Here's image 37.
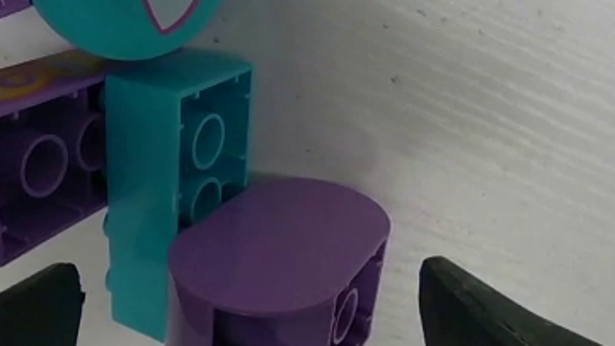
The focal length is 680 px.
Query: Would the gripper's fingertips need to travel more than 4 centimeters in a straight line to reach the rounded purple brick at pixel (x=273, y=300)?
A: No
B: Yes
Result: A
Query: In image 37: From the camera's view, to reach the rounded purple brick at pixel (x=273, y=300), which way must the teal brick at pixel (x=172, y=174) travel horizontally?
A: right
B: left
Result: A
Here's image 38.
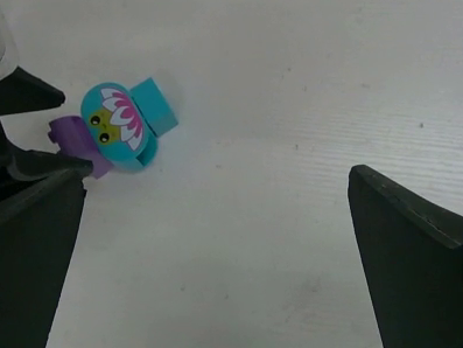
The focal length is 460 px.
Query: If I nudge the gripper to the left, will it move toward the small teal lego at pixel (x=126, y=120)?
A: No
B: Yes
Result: B
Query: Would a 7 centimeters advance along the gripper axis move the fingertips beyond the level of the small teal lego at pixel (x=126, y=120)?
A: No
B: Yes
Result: A
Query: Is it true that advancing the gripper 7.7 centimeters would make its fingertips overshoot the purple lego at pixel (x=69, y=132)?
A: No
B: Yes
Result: A
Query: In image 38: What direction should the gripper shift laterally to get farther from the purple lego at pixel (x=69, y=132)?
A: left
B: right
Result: B
